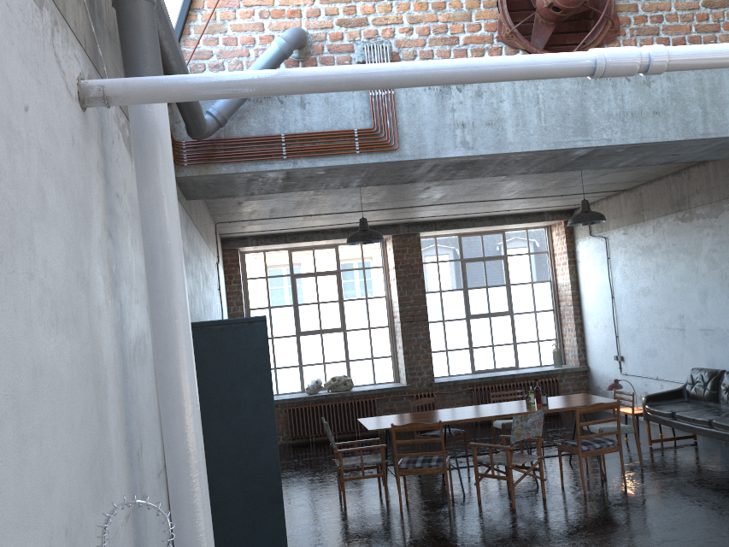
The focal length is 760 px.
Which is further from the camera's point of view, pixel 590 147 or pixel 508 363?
pixel 508 363

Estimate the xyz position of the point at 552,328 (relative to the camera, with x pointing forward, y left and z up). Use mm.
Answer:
(15647, -3859, -1135)

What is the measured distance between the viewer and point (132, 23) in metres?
2.89

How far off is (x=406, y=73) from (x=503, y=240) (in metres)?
13.1

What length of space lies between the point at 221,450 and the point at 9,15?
3799 millimetres

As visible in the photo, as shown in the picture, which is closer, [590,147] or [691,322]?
[590,147]

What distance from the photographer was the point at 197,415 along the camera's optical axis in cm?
287

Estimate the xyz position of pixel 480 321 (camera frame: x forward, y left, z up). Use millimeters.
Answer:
(15454, -2360, -984)

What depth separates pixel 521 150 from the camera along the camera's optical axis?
20.3 ft

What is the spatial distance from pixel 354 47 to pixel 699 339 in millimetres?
7478

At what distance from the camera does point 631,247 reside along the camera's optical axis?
12761 millimetres

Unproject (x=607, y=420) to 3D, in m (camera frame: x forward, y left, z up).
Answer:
(8.65, -2.76, -1.68)

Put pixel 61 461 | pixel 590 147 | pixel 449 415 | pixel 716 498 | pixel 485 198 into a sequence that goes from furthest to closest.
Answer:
pixel 485 198 > pixel 449 415 > pixel 716 498 > pixel 590 147 > pixel 61 461

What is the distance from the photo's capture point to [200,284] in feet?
25.0

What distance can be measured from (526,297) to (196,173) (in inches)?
429

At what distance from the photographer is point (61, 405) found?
6.59 feet

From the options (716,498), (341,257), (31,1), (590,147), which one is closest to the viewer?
(31,1)

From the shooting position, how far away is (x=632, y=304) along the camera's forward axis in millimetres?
12892

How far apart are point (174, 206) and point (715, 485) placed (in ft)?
24.9

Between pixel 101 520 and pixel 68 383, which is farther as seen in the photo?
pixel 101 520

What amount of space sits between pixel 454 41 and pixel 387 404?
913 cm

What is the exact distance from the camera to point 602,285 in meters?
13.9

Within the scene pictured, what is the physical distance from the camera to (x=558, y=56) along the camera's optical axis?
2877mm
